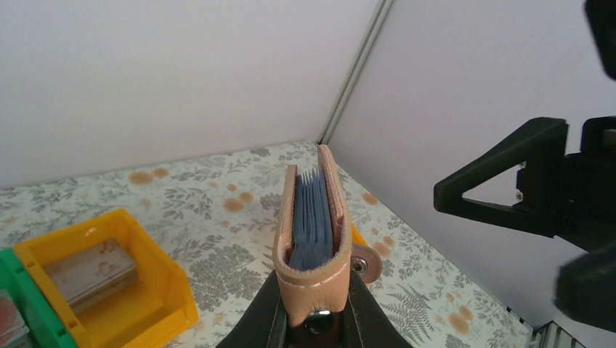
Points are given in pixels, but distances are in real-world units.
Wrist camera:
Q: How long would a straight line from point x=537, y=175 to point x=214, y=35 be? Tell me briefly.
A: Approximately 54.3 centimeters.
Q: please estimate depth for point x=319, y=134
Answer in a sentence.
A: It's about 99.0 centimeters away.
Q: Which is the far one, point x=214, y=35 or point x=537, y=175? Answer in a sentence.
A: I think point x=214, y=35.
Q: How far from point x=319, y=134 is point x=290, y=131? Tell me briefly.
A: Somewhere around 14.3 centimeters.
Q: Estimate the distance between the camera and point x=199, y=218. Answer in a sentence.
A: It's roughly 56.9 centimeters from the lens.
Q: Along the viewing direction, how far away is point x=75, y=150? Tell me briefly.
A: Looks like 51.7 centimeters.
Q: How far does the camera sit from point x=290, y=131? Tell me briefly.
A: 87.7 centimeters.
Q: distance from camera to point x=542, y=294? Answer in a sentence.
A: That's 68.5 centimeters.
